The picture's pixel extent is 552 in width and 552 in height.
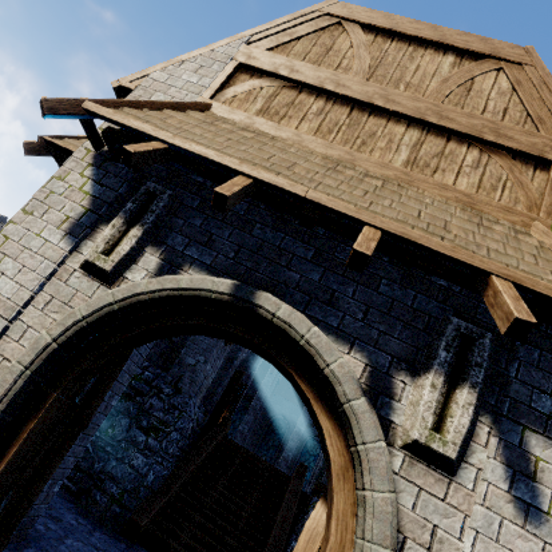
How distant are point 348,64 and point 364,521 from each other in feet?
18.3

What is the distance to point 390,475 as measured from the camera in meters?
3.63

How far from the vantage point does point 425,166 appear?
17.4 feet

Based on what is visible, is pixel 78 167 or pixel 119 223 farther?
pixel 78 167

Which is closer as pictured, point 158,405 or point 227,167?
point 227,167

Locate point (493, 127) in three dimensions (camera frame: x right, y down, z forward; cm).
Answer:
(268, -187, 547)

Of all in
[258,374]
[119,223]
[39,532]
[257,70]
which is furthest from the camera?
[258,374]

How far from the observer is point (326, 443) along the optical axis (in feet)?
13.0

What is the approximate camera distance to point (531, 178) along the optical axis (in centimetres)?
527

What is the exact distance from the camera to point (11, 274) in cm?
444

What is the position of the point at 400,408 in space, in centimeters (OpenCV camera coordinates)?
(108, 115, 405)

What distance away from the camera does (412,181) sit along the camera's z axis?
5088 millimetres

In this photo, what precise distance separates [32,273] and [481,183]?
5.23 m

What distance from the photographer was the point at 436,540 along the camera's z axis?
3.65m

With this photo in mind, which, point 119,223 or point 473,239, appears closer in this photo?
point 473,239

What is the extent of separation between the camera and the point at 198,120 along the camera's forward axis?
512 cm

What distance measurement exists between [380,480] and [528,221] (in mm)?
3186

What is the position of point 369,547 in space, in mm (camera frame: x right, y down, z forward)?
(660, 1959, 3419)

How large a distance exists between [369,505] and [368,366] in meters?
1.13

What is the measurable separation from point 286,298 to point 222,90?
3.32m

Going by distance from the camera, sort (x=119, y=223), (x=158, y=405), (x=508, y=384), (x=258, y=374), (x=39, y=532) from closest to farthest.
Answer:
(x=508, y=384), (x=119, y=223), (x=39, y=532), (x=158, y=405), (x=258, y=374)

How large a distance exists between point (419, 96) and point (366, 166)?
56.3 inches

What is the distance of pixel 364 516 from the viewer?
11.7 ft
